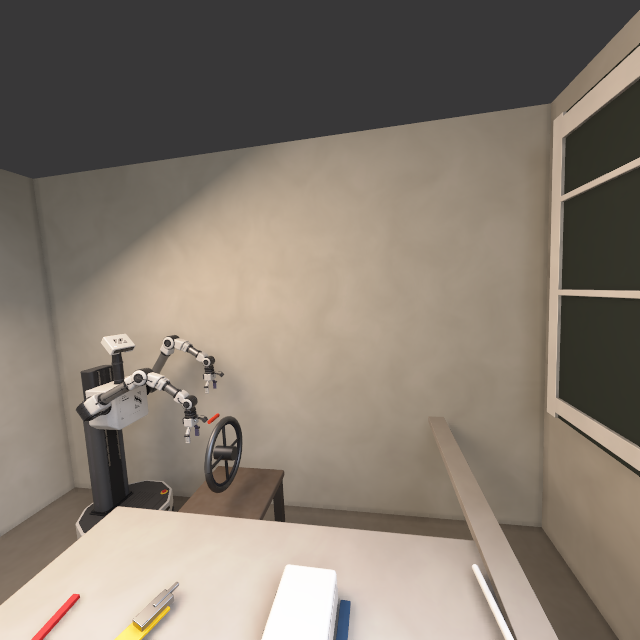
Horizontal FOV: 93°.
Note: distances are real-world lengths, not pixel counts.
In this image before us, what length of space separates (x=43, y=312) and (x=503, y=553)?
134.46 inches

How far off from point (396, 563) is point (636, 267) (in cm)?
131.9

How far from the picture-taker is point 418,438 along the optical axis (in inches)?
84.83

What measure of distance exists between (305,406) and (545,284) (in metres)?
1.79

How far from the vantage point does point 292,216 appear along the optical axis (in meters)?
2.15

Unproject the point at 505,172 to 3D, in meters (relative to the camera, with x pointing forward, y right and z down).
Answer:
(1.883, 1.146, -0.911)

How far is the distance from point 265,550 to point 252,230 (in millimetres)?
1879

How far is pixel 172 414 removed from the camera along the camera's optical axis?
98.58 inches

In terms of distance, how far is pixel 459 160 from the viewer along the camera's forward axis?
1923mm

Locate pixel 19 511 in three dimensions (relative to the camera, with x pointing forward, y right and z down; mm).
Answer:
(2346, -2312, 1474)

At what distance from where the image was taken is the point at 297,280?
2194 mm

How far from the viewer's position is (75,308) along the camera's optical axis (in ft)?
8.43

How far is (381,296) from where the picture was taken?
82.61 inches

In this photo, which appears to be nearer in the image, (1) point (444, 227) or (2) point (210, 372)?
(1) point (444, 227)

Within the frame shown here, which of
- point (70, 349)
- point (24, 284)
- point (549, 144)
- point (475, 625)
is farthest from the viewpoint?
point (70, 349)

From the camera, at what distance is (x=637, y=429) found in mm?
1092

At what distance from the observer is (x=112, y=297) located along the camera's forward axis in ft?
8.17

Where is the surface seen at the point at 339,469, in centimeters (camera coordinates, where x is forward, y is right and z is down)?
(228.8, 14.6, 112.2)

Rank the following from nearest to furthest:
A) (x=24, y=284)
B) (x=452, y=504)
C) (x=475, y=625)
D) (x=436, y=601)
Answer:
1. (x=475, y=625)
2. (x=436, y=601)
3. (x=452, y=504)
4. (x=24, y=284)

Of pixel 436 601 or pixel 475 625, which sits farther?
pixel 436 601

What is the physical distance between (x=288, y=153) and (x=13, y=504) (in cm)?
331.2

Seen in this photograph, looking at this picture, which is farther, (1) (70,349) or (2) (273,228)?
(1) (70,349)

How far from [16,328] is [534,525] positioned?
13.281ft
